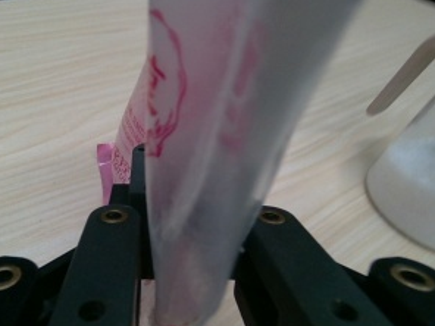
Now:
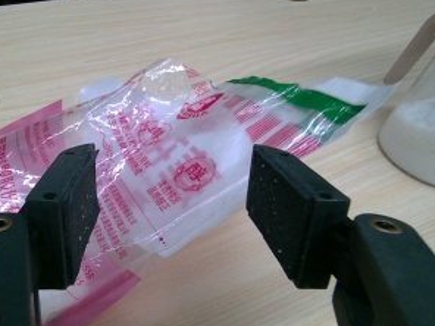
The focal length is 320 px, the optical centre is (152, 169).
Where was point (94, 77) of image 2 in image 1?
[12, 114]
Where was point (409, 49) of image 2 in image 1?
[399, 76]
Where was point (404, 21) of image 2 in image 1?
[373, 26]
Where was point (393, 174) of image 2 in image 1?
[389, 237]
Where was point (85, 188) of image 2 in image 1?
on the gripper
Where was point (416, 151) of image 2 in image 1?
[419, 213]
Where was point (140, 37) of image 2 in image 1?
[76, 54]
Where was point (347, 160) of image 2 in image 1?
[334, 221]
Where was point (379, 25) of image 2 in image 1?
[349, 32]
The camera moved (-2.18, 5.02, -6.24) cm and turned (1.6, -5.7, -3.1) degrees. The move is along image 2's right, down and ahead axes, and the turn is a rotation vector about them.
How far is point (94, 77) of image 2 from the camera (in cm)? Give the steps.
In image 1: (12, 114)
Lens distortion: small
Corrected for the turn = (12, 114) rotated by (-1.6, 5.7, 3.1) degrees = (52, 119)
Parallax in x = 52 - 94 = -42 px
Pixels from centre = 52 - 152 = -100 px
Depth = (focal length * move right - pixels from centre * move ahead) / parallax = (320 * (-2.18) - (-100) * (-6.24)) / (-42) = (-697.6 - 624) / (-42) = -1321.6 / (-42) = 31.5 cm
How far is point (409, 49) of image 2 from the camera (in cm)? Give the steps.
In image 1: (399, 76)
Lens distortion: small
Corrected for the turn = (399, 76) rotated by (-1.6, 5.7, 3.1) degrees = (457, 93)
Parallax in x = 457 - 409 = 48 px
Pixels from centre = 457 - 152 = 305 px
Depth = (focal length * move right - pixels from centre * move ahead) / parallax = (320 * (-2.18) - 305 * (-6.24)) / 48 = (-697.6 - (-1903.2)) / 48 = 1205.6 / 48 = 25.1 cm
